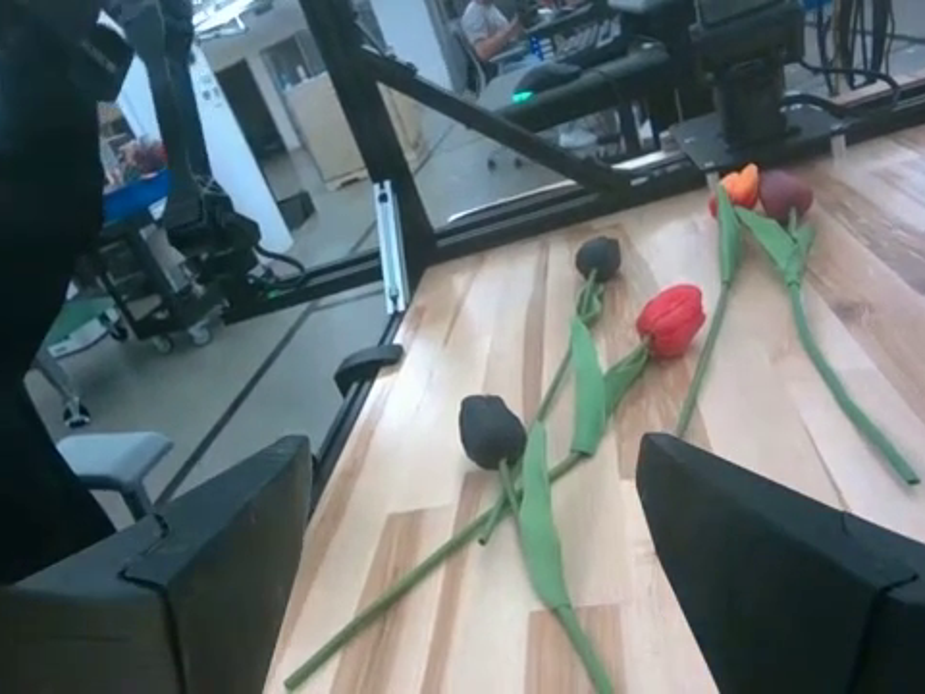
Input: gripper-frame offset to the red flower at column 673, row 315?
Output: It's 14.5 cm to the right, 5.8 cm down and 26.7 cm forward in the gripper's frame.
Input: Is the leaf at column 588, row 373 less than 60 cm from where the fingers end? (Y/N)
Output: Y.
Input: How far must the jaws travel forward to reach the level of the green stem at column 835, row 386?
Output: Close to 19.3 cm.
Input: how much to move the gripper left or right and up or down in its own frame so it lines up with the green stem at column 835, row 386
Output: To line the gripper up with the green stem at column 835, row 386 in its own frame, it should move 20.2 cm to the right and 7.3 cm down.
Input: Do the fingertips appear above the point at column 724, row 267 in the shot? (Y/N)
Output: N.
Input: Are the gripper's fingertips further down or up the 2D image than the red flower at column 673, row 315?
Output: In the 2D image, the gripper's fingertips appear further down.
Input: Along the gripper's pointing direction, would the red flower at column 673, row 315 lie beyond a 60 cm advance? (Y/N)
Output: N.
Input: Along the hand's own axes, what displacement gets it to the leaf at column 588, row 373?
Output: Using the gripper's own axes, the move from the fingertips to the leaf at column 588, row 373 is 9.2 cm to the right, 8.9 cm down and 24.9 cm forward.
